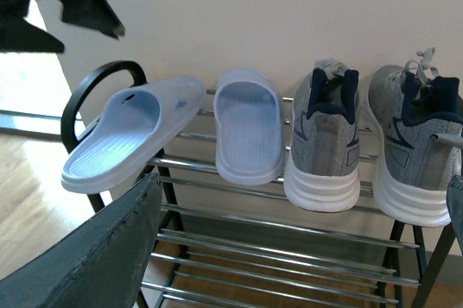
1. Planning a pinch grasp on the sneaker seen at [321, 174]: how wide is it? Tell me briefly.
The sneaker seen at [321, 174] is approximately 6.8 centimetres in width.
